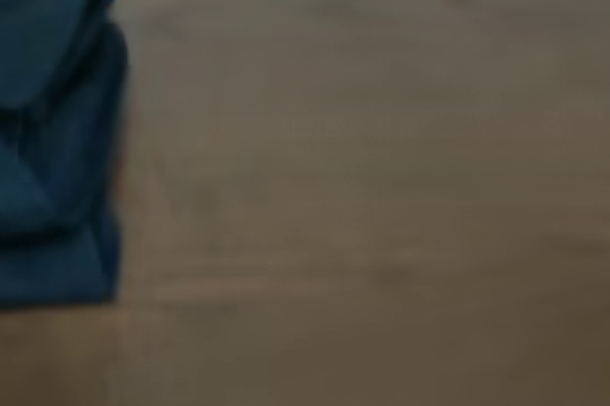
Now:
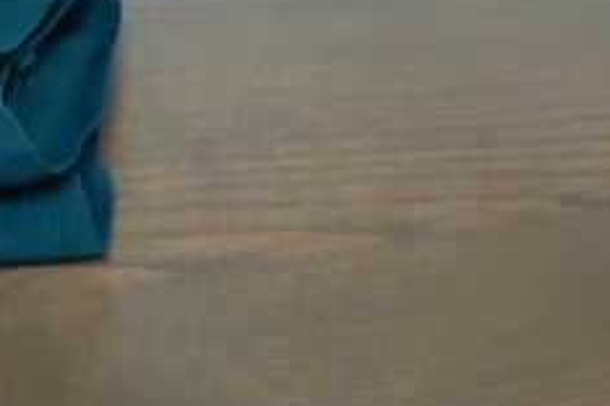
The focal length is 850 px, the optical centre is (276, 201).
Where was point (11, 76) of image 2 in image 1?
[25, 128]
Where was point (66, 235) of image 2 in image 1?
[76, 279]
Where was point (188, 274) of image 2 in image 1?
[192, 314]
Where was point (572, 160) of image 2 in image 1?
[556, 199]
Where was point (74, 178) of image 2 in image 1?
[84, 225]
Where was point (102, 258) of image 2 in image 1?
[110, 301]
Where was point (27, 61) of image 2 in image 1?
[40, 113]
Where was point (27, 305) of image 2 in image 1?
[41, 346]
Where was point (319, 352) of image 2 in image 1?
[315, 389]
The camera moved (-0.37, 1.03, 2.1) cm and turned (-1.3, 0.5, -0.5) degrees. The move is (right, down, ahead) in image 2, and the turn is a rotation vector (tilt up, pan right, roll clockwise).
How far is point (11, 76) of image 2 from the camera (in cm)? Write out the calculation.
In image 1: (25, 128)
Lens distortion: small
Corrected for the turn = (25, 128) rotated by (1.3, -0.5, 0.5) degrees = (17, 106)
Parallax in y = 106 - 76 = 30 px
Pixels from centre = 106 - 201 = -95 px
Depth = (focal length × move down - pixels from centre × move ahead) / parallax = (850 × 1.03 - (-95) × 2.1) / 30 = (875.5 - (-199.5)) / 30 = 1075 / 30 = 35.8 cm
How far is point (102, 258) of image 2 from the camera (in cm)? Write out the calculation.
In image 1: (110, 301)
Lens distortion: small
Corrected for the turn = (110, 301) rotated by (1.3, -0.5, 0.5) degrees = (102, 280)
Parallax in y = 280 - 258 = 22 px
Pixels from centre = 280 - 201 = 79 px
Depth = (focal length × move down - pixels from centre × move ahead) / parallax = (850 × 1.03 - 79 × 2.1) / 22 = (875.5 - 165.9) / 22 = 709.6 / 22 = 32.3 cm
